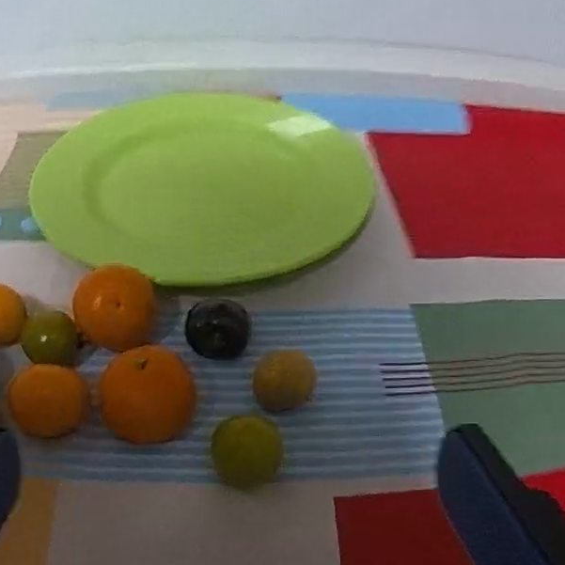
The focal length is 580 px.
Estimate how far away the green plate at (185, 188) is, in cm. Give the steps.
Physical span ≈ 21.8 cm
Edges: (30, 189), (374, 189)
Apparent span = 374 - 30 = 344 px
Depth = focal length · physical span / apparent span = 580 · 21.8 / 344 = 36.8 cm
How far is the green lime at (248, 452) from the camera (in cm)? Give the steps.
Physical span ≈ 2.8 cm
Edges: (211, 452), (283, 452)
Apparent span = 283 - 211 = 72 px
Depth = focal length · physical span / apparent span = 580 · 2.8 / 72 = 22.6 cm
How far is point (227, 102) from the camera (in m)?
0.445
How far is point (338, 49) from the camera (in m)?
0.449
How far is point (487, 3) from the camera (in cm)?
41.7
